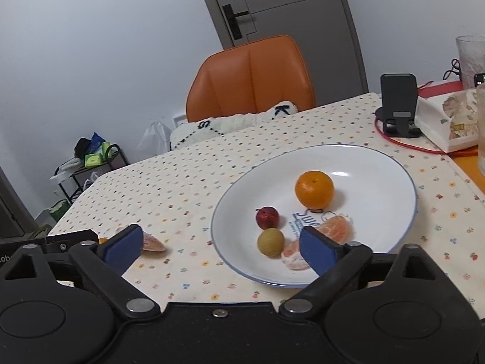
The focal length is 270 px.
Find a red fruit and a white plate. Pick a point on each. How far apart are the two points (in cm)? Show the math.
Red fruit: at (267, 218), depth ≈ 27.2 cm
White plate: at (375, 171), depth ≈ 26.2 cm
Gap in the image plane ≈ 13.0 cm
Depth gap = 27.2 − 26.2 = 1.0 cm
Distance = √(gap in the image plane² + depth gap²) = √(13.0² + 1.0²) = 13.0 cm
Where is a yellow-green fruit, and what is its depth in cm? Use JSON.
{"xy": [271, 242], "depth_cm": 23.7}
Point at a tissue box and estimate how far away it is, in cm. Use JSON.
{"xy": [446, 124], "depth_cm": 24.0}
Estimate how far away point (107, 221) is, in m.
0.440
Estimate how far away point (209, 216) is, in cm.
35.1
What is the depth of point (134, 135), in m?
1.971
